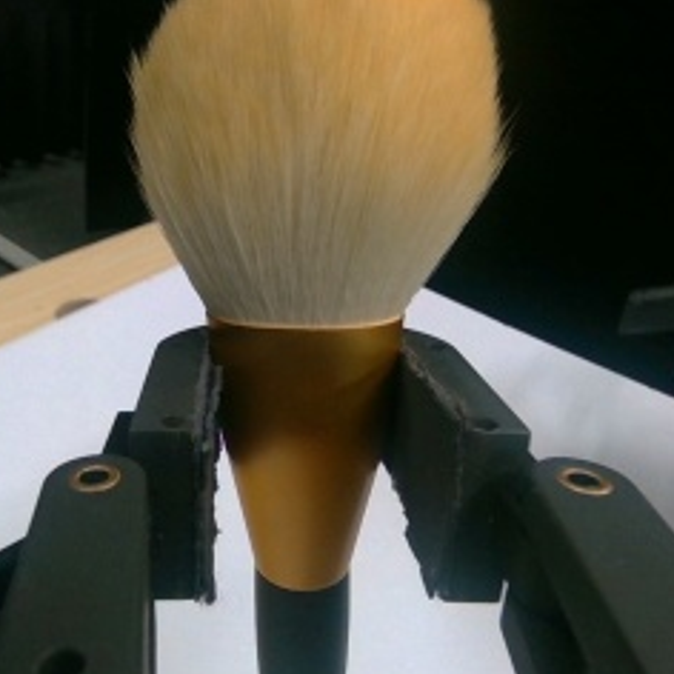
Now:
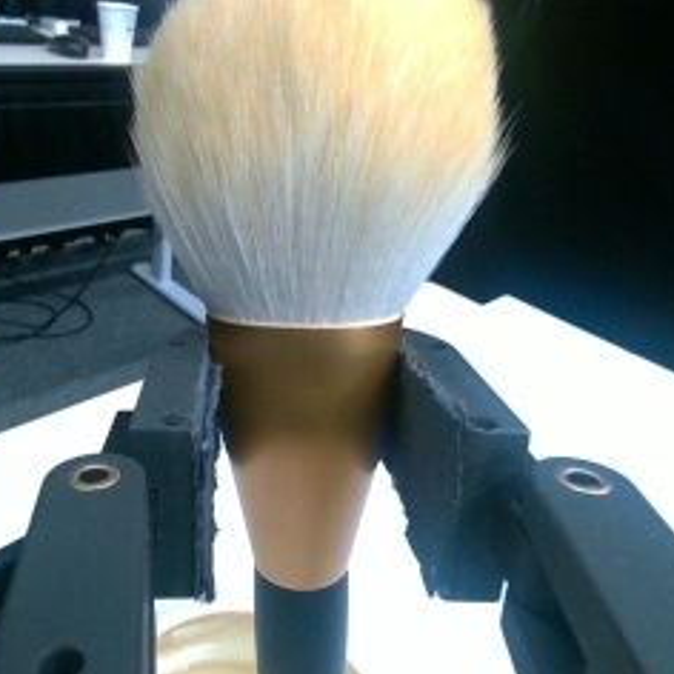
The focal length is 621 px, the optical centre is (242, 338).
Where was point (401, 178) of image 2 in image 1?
moved
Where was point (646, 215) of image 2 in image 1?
hidden
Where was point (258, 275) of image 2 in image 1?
moved
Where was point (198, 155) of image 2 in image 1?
moved
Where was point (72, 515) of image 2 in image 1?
on the gripper
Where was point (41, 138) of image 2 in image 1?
out of view
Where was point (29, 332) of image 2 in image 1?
out of view
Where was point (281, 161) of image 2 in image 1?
moved
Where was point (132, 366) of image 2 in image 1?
out of view
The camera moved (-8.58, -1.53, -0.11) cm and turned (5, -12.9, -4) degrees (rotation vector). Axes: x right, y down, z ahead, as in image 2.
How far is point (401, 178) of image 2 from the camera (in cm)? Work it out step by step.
Same point in image 1: it moved, so can't triangulate
Depth by eye ~ 7.9 cm
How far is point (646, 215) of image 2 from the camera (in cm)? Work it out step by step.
Same point in image 1: hidden, so can't triangulate
Depth by eye ~ 68.1 cm
